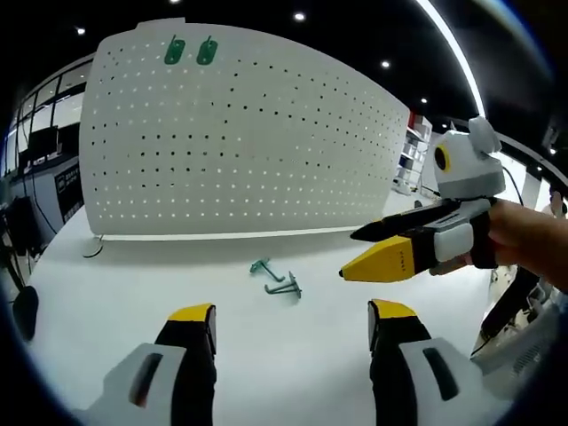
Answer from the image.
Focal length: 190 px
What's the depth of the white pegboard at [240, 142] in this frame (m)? 0.27 metres.
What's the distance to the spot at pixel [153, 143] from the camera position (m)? 0.21 metres.
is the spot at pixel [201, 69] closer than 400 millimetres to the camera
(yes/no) Yes.
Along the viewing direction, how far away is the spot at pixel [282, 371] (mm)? 141 millimetres.
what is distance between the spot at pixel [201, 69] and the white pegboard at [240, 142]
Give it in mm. 138 millimetres.
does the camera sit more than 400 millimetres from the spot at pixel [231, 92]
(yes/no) No.
